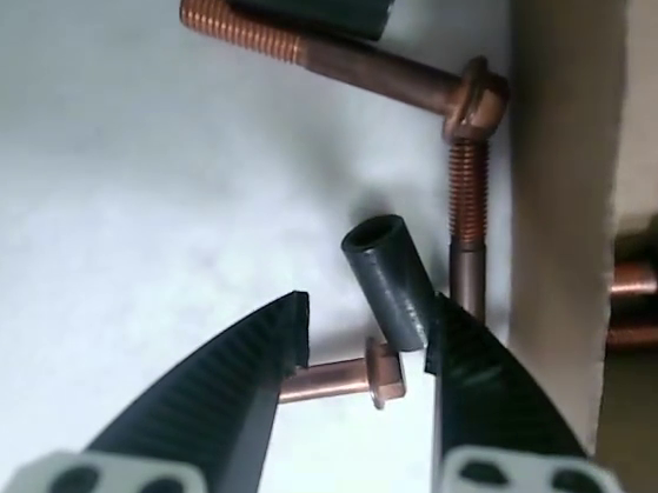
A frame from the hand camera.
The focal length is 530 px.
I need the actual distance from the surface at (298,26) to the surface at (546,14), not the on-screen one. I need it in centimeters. 5.3 cm
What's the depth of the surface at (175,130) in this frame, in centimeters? 13.4 cm
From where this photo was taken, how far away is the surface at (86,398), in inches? 6.6 in
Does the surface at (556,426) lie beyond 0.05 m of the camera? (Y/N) Y
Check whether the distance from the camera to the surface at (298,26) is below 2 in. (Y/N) N
